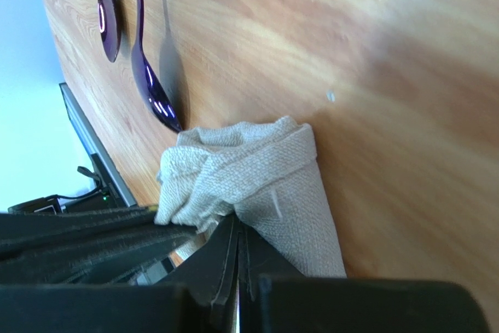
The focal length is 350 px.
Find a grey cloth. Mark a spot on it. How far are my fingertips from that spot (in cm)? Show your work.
Where the fingertips would meet: at (236, 220), depth: about 14.9 cm
Grey cloth: at (241, 168), depth: about 11.7 cm
Forward = object depth - fingertip depth = 11.7 - 14.9 = -3.2 cm
Right of the fingertips: about 0.2 cm
Down from the fingertips: about -2.1 cm
Distance = sqrt(forward^2 + right^2 + down^2) = sqrt((-3.2)^2 + 0.2^2 + (-2.1)^2) = 3.8 cm
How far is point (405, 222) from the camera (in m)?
0.09
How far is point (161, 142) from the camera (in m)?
0.25
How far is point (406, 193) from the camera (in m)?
0.09
